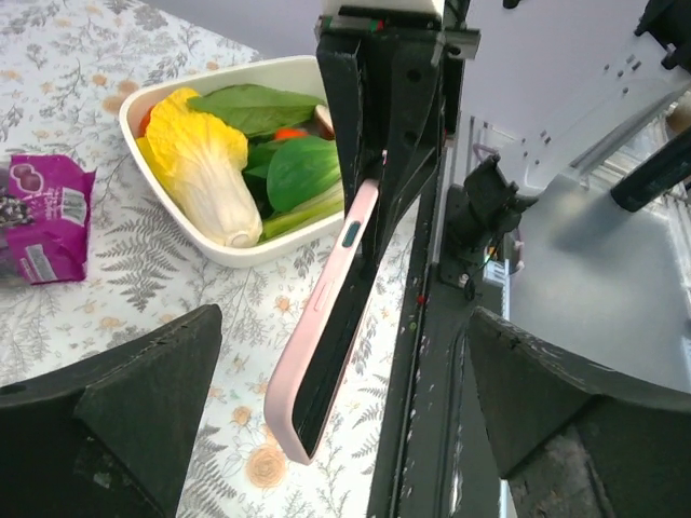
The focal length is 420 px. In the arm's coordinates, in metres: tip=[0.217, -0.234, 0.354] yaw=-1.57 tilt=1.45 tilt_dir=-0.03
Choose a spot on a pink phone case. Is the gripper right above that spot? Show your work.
Pink phone case: at (284, 383)
Where the gripper would land: (317, 354)
Offset right in the image ≈ -0.014 m
Offset up in the image ≈ -0.015 m
Image right, in the arm's axes = (cos(yaw), sin(yaw)) = (cos(-1.57), sin(-1.57)) = (0.001, -1.000)
Image up, in the arm's axes = (-sin(yaw), cos(yaw)) = (1.000, 0.001)
Move = offset right × image right + offset up × image up = -0.014 × (0.001, -1.000) + (-0.015) × (1.000, 0.001) = (-0.015, 0.014) m
New position = tip + move = (0.217, -0.234) + (-0.015, 0.014) = (0.202, -0.220) m
Distance to move = √((-0.015)² + 0.014²) = 0.021 m
Lined up (within 0.02 m)? 0.021 ≥ 0.02, so no
